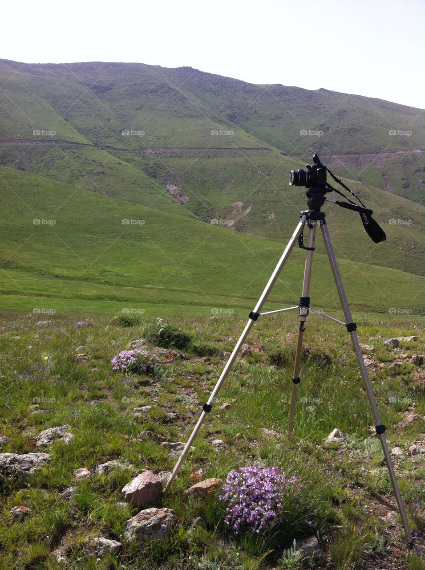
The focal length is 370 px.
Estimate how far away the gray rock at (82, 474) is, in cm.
392.0
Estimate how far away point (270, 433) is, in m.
5.21
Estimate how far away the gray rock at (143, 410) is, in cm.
573.0
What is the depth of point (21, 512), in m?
3.35
